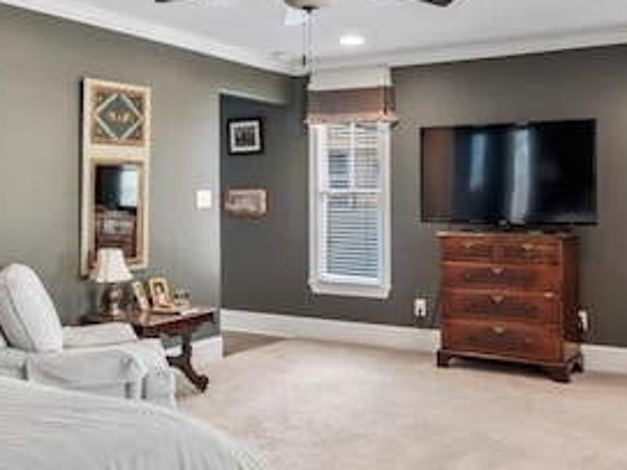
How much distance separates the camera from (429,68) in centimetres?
675

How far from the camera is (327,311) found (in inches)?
287

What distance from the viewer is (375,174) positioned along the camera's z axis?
23.1 feet

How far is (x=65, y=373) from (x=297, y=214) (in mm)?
3868

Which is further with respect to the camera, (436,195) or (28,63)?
(436,195)

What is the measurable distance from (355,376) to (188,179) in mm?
1846

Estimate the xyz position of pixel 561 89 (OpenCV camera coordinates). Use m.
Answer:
(1.85, -1.11, 6.24)

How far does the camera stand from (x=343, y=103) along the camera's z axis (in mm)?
6991

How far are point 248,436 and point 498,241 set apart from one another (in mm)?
2521

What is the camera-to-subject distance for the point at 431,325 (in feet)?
22.4

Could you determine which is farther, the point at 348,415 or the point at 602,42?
the point at 602,42

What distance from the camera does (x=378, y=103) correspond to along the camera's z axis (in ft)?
22.4

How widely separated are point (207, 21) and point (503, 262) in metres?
2.68

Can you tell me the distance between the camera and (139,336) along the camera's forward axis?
4.79 metres

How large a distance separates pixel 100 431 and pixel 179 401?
340 cm

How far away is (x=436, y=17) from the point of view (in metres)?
5.36

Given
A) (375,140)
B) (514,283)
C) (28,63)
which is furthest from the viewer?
(375,140)

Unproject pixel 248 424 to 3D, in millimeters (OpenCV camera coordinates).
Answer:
(-367, 1039, 4551)

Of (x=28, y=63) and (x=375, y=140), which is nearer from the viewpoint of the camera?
(x=28, y=63)

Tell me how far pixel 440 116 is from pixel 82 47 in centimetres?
304

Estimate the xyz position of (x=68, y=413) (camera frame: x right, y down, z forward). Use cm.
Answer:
(-57, 41, 188)

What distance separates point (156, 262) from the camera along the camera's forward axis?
18.5 ft

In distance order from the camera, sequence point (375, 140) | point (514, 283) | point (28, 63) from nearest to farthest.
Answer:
point (28, 63)
point (514, 283)
point (375, 140)
